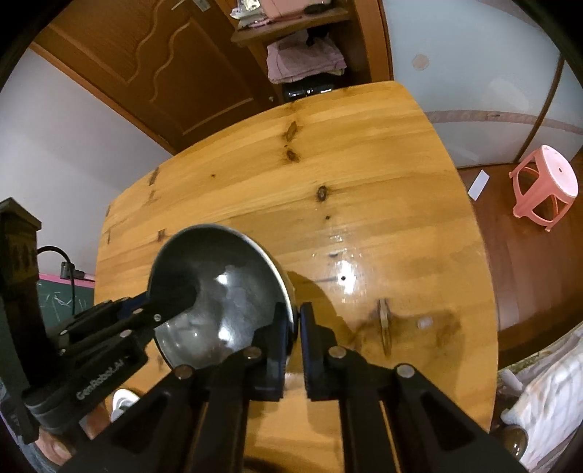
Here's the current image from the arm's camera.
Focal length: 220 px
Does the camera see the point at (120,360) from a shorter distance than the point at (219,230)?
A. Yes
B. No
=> A
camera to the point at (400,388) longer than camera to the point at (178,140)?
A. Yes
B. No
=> B
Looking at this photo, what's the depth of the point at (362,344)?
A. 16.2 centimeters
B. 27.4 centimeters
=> A
